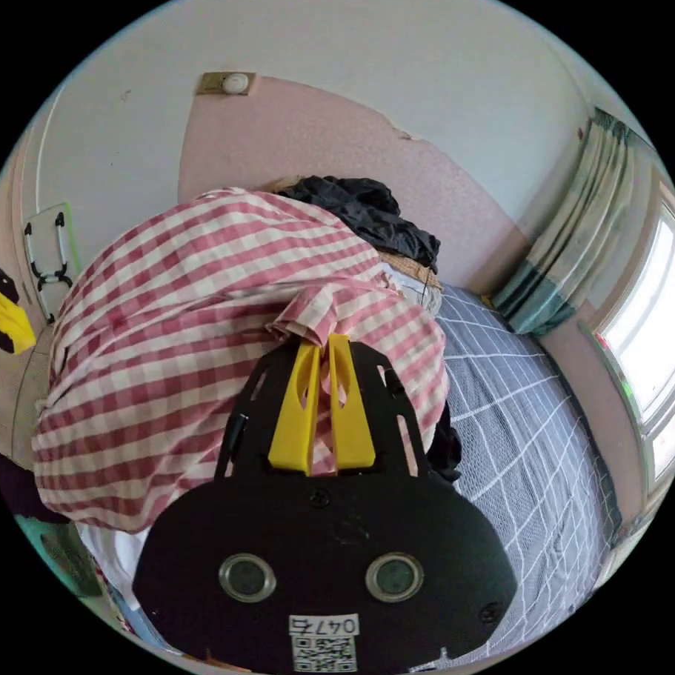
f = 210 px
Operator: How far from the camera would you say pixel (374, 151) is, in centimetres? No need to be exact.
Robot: 51 cm
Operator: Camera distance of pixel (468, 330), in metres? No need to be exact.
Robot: 0.72 m
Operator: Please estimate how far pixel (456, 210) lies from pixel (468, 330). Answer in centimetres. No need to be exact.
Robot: 52 cm
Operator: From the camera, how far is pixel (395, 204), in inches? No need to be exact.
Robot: 22 in
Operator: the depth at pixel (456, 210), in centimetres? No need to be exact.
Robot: 72 cm
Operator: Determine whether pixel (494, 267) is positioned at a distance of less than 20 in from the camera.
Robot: no
